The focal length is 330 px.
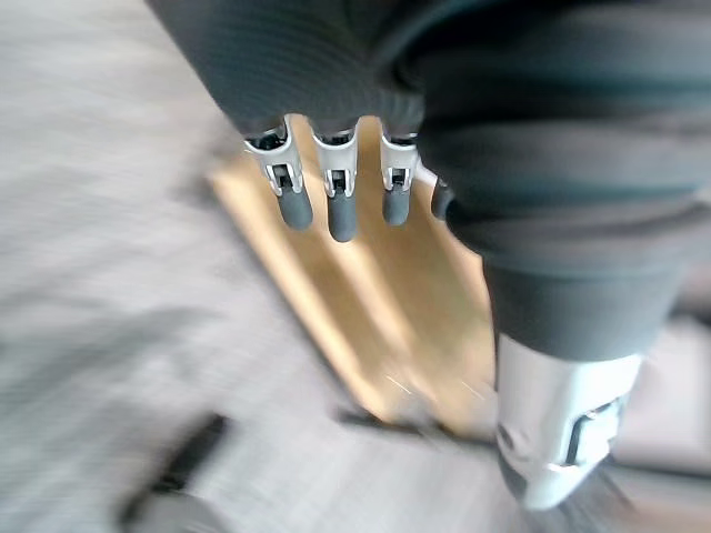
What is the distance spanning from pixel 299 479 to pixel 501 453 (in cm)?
69.1

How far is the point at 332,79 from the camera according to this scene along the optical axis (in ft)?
0.220

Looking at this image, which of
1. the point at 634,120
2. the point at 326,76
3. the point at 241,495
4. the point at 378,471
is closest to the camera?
the point at 634,120

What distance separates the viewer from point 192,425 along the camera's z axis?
1.769 feet

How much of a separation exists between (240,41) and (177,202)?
0.614m

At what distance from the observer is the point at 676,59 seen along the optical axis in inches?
1.61

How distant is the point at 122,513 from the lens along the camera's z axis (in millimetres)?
462

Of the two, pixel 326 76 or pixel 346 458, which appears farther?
pixel 346 458

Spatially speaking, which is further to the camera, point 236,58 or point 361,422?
point 361,422

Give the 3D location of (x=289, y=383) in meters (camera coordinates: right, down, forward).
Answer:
(-0.152, 0.219, 0.676)

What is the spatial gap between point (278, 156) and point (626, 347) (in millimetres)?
132

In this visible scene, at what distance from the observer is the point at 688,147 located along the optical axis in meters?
0.044

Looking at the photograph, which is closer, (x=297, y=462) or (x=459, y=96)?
(x=459, y=96)

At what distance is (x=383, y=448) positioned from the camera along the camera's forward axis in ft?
2.653

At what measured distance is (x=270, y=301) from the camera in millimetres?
677

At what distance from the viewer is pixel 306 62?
0.064 metres

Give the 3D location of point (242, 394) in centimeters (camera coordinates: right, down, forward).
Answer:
(-22.1, 21.7, 60.7)

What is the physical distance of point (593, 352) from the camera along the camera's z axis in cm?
4.9

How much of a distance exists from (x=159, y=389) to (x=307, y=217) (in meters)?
0.494

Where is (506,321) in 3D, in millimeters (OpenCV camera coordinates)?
(25, 8, 60)

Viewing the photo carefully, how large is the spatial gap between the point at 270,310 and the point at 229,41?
2.110 ft

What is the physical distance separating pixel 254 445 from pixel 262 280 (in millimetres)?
305

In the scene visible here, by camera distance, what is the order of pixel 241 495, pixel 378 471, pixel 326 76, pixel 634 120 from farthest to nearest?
pixel 378 471 → pixel 241 495 → pixel 326 76 → pixel 634 120
